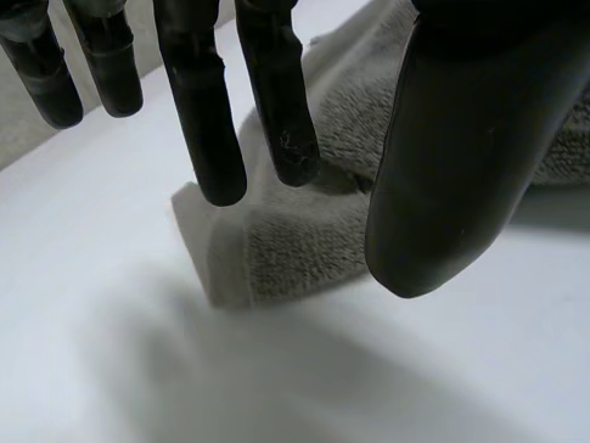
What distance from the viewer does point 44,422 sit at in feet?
0.793

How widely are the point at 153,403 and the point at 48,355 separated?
10.7 centimetres

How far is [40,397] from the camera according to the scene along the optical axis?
25.8 cm

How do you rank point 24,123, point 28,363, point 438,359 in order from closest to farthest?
point 438,359, point 28,363, point 24,123

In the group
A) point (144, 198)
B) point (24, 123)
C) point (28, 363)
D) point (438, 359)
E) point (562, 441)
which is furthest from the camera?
point (24, 123)

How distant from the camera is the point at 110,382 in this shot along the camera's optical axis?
24.7cm

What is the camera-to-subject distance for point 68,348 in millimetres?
286

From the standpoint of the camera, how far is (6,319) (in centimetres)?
33.5

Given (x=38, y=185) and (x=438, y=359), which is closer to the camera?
(x=438, y=359)

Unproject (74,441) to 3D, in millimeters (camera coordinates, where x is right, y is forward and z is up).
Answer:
(-110, 225, -110)

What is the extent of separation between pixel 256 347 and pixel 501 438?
0.110 m

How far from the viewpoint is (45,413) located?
247 millimetres

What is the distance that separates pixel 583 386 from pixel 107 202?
1.278ft

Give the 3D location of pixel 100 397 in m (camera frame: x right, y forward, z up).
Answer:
(-0.103, 0.241, -0.093)

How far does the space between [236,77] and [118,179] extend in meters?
0.217

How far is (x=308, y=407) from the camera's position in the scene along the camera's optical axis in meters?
0.196

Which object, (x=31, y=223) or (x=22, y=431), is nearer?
(x=22, y=431)

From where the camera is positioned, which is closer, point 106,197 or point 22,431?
point 22,431

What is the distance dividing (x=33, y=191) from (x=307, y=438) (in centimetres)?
45.1

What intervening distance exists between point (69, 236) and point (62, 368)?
0.163m

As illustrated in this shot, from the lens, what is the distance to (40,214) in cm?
45.7

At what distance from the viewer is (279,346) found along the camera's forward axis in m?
0.222

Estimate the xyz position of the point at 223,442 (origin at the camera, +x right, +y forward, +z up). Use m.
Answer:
(-0.031, 0.196, -0.094)
